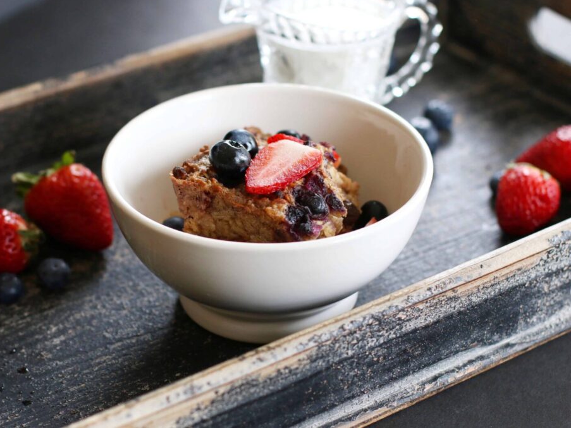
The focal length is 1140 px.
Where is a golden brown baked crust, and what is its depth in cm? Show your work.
Pixel: (263, 210)
Edge pixels: (177, 200), (356, 205)
Apparent size = √((356 − 177)² + (205 − 200)²) = 179 px
Actual size ≈ 6.9 cm
Distance = focal length × actual size / apparent size = 1140 × 6.9 / 179 = 43.9 cm
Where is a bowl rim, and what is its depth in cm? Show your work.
Pixel: (270, 246)
Edge pixels: (104, 181), (433, 171)
Apparent size = √((433 − 104)² + (181 − 171)²) = 329 px
Actual size ≈ 12.3 cm
Distance = focal length × actual size / apparent size = 1140 × 12.3 / 329 = 42.6 cm
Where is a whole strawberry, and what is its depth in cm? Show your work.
Pixel: (67, 204)
Edge pixels: (17, 173), (112, 241)
Apparent size = √((112 − 17)² + (241 − 173)²) = 117 px
Actual size ≈ 5.4 cm
Distance = focal length × actual size / apparent size = 1140 × 5.4 / 117 = 52.6 cm
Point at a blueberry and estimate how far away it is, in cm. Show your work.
Pixel: (229, 159)
Edge pixels: (213, 146), (245, 172)
Apparent size = √((245 − 213)² + (172 − 146)²) = 41 px
Actual size ≈ 1.6 cm
Distance = focal length × actual size / apparent size = 1140 × 1.6 / 41 = 44.5 cm
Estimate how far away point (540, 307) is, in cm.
45.1
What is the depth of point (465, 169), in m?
0.57
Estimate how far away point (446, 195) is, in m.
0.55
